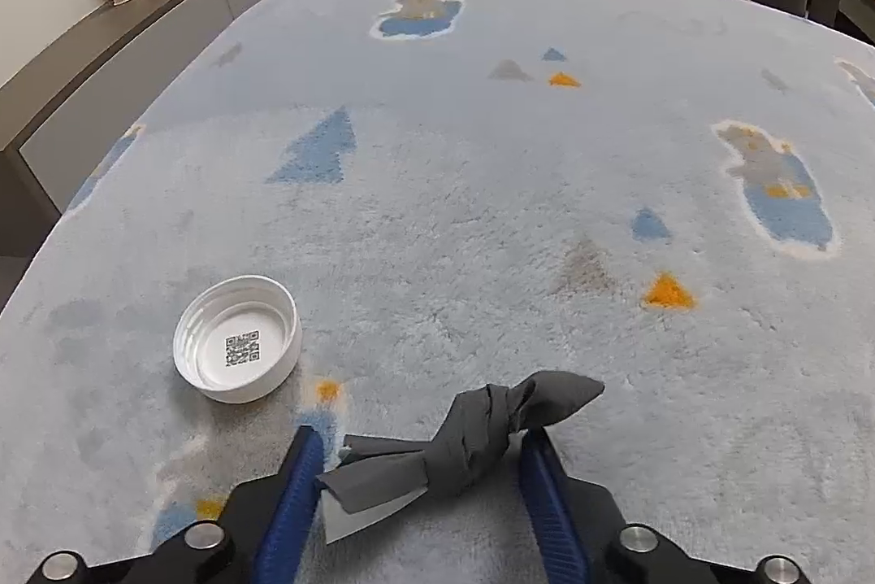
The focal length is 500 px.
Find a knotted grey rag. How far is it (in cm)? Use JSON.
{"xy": [379, 471], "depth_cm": 10.3}
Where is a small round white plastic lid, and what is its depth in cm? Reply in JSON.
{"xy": [239, 335], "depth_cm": 15.1}
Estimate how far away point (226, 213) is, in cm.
18.7
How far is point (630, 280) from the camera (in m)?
0.151
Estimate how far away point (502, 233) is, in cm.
16.7
